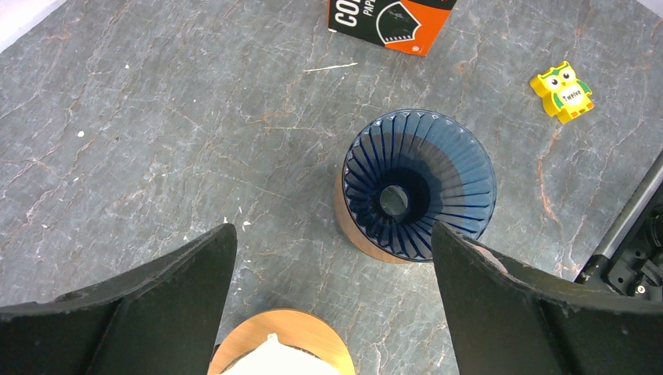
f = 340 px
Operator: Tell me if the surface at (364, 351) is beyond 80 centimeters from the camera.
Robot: No
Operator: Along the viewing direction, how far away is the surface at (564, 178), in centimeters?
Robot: Approximately 41.6 centimeters.
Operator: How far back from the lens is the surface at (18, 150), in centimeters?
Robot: Looks like 38.8 centimeters.
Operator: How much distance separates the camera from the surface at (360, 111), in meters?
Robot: The camera is 0.419 meters from the surface at (360, 111).
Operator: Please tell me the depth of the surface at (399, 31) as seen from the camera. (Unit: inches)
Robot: Depth: 15.8 inches.
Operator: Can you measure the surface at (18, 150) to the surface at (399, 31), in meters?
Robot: Around 0.466 meters.
